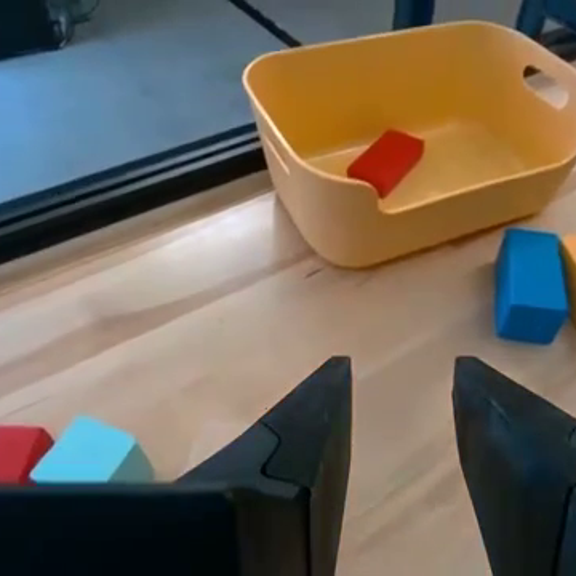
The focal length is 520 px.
<question>The red block: how far in front of the fingers, along the direction the hand points?</question>
<answer>Roughly 0.280 m</answer>
<question>Identify whether the end effector should move up or down in the wrist image to point at the red block.</question>
<answer>Up</answer>
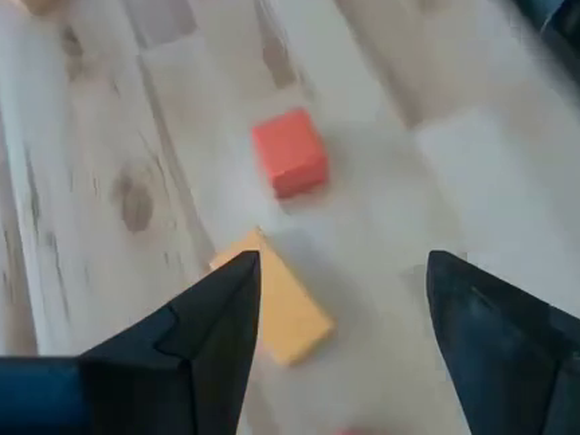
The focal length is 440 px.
<question>The yellow long block: how far in front of the fingers, along the direction the hand points?</question>
<answer>Roughly 0.072 m</answer>
<question>Identify whether the end effector should move up or down in the wrist image to point at the yellow long block.</question>
<answer>Down</answer>
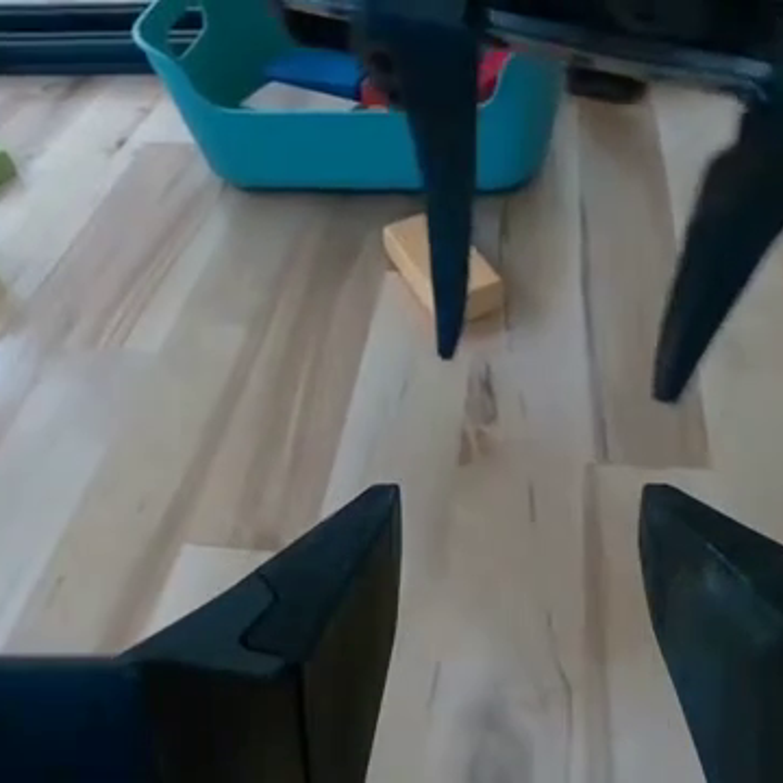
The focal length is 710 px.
<question>The tan block at [409, 246]: how far in front of the fingers, along the direction the hand points?</question>
<answer>Roughly 0.218 m</answer>
<question>Identify whether the end effector should move up or down in the wrist image to point at the tan block at [409, 246].</question>
<answer>Up</answer>
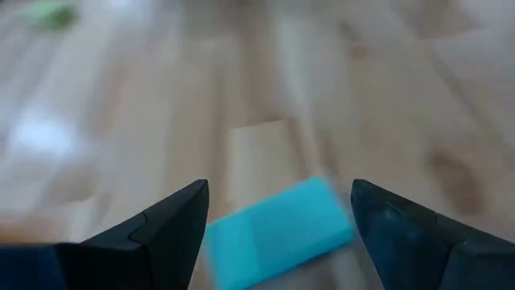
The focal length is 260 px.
<question>Identify whether the end effector should move up or down in the wrist image to point at the teal block.</question>
<answer>Down</answer>
